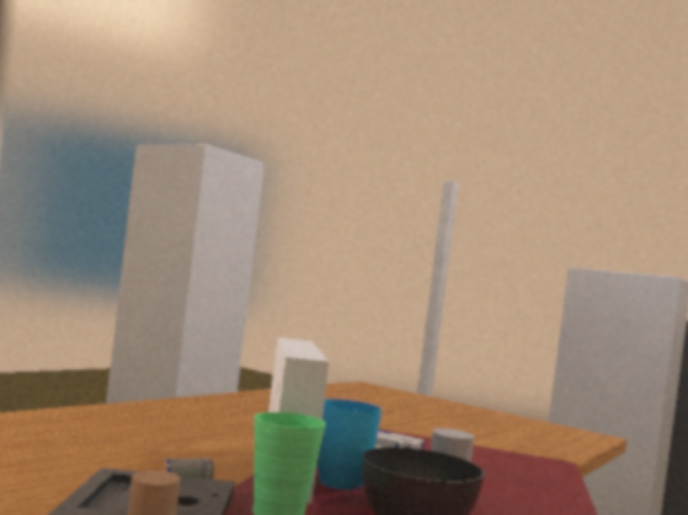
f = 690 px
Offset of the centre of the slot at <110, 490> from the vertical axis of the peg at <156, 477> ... 73 mm
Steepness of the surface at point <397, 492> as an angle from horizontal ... 79 deg
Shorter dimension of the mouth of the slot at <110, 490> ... 26 mm
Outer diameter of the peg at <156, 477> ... 39 mm
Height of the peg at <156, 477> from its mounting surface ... 33 mm
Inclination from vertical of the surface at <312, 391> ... 0 deg
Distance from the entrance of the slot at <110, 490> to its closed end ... 8 mm
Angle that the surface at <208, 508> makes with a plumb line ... 89 deg
